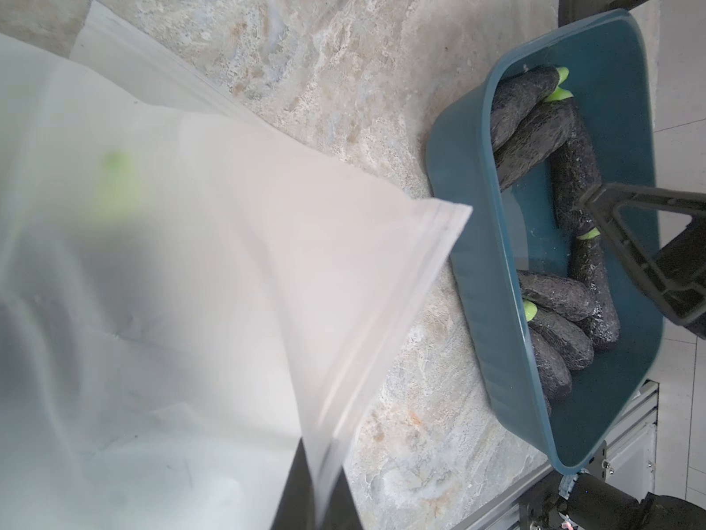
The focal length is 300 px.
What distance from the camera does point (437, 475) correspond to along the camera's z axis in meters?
0.302

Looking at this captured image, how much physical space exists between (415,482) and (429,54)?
0.363 meters

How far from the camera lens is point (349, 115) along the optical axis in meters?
0.226

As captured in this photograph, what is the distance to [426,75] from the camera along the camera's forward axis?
0.871 ft

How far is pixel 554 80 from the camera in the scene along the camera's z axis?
1.079 feet

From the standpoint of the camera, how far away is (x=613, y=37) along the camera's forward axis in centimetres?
31.5

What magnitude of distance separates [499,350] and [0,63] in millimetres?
367

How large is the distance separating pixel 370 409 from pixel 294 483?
7.72 inches

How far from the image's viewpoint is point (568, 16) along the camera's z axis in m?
0.364

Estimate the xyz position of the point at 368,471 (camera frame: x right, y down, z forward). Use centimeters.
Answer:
(1.2, 17.0, 25.5)

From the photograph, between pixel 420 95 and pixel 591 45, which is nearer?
pixel 420 95

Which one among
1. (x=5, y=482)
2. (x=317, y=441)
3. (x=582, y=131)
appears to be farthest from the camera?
(x=582, y=131)

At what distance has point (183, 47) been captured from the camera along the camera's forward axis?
0.165 m

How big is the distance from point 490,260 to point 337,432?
0.655ft

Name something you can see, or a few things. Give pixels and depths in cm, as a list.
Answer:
- zip-top bag [183,274]: 16.0 cm

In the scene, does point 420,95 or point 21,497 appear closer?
point 21,497

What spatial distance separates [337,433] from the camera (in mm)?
87

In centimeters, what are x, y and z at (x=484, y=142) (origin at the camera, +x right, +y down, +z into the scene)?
(8.7, -7.7, 21.5)
